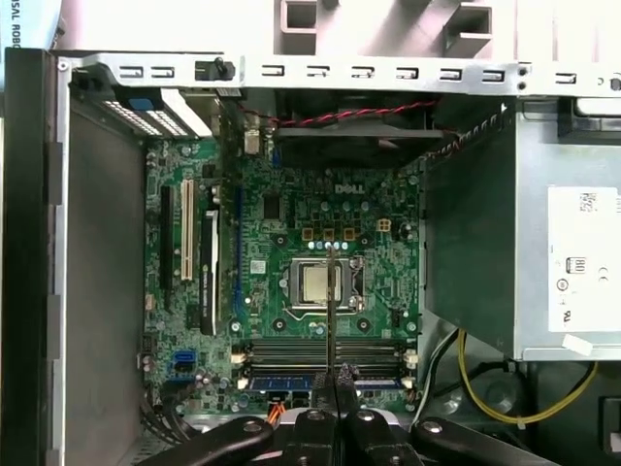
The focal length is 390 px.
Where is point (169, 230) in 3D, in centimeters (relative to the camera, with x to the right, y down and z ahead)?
(-12.1, -0.7, 33.2)

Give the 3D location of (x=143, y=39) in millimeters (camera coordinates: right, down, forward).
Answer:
(-154, -185, 353)

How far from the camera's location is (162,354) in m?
0.337

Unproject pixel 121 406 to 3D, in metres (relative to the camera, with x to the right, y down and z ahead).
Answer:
(-0.148, 0.133, 0.302)

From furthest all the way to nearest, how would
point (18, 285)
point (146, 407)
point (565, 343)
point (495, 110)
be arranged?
point (146, 407) → point (495, 110) → point (565, 343) → point (18, 285)

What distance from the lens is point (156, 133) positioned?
32.1 centimetres

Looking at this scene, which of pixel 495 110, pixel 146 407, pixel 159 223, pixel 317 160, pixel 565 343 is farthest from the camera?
pixel 159 223

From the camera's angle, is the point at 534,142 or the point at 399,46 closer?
the point at 534,142

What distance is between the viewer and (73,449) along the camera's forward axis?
23.9cm

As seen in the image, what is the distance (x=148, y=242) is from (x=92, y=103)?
129 millimetres

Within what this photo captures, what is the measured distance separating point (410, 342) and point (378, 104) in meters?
0.225

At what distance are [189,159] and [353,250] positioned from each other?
0.167m

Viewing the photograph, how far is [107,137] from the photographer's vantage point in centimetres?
27.9

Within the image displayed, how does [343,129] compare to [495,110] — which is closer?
[343,129]

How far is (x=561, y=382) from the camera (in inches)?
12.12

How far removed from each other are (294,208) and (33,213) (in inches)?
7.87

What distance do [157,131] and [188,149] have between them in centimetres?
3.2

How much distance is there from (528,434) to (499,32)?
14.85 inches

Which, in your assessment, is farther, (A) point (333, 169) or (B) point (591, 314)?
(A) point (333, 169)

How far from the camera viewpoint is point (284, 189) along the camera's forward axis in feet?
1.125

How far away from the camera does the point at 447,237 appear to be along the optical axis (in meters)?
0.301

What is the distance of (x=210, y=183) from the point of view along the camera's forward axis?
13.44 inches

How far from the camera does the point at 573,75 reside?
0.192 m
